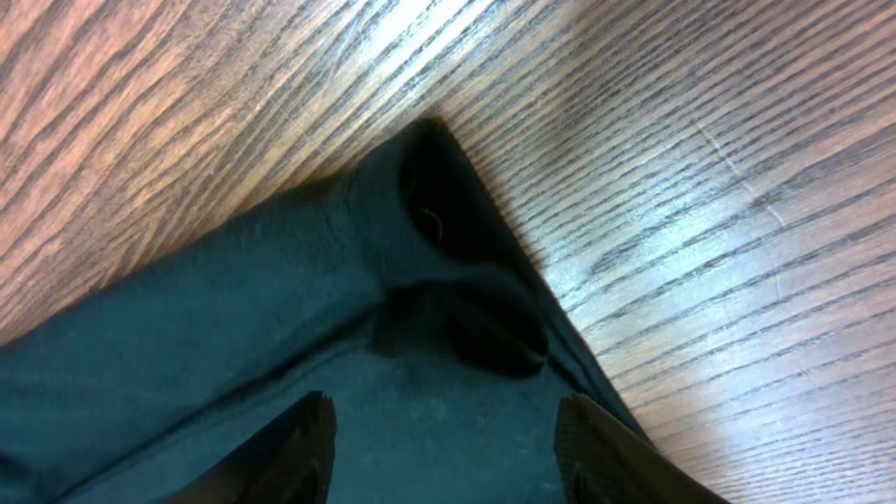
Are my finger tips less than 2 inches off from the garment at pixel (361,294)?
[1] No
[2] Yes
[1]
